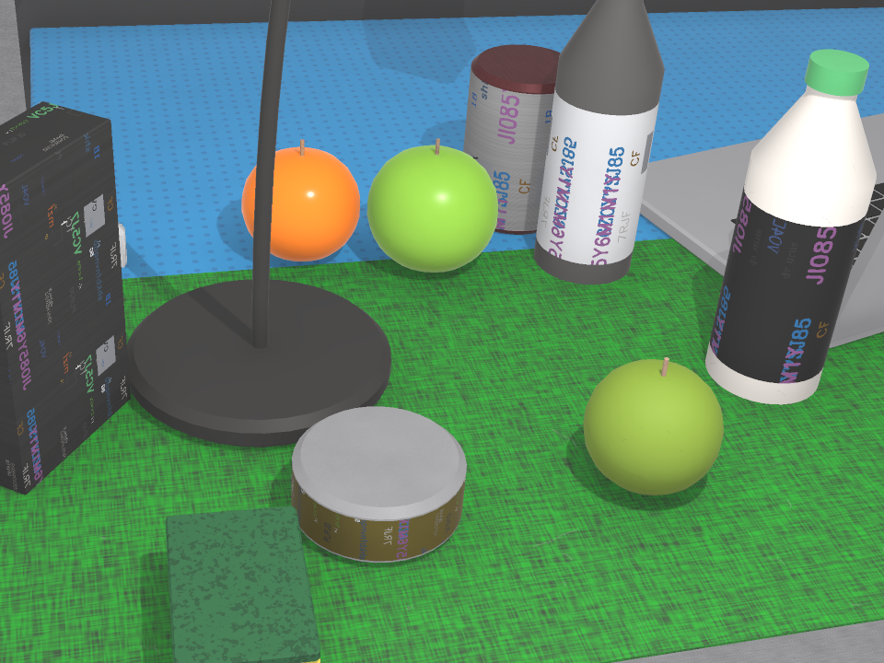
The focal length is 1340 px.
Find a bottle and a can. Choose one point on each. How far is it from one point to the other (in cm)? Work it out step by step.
Bottle: at (795, 239), depth ~ 71.1 cm
Can: at (378, 483), depth ~ 63.3 cm
Gap in the image plane ~ 24.8 cm
Depth gap = 71.1 - 63.3 = 7.8 cm
Total distance = sqrt(gap in the image plane**2 + depth gap**2) = sqrt(24.8**2 + 7.8**2) = 26.0 cm
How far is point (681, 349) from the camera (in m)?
0.81
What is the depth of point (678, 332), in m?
0.82
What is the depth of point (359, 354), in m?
0.75
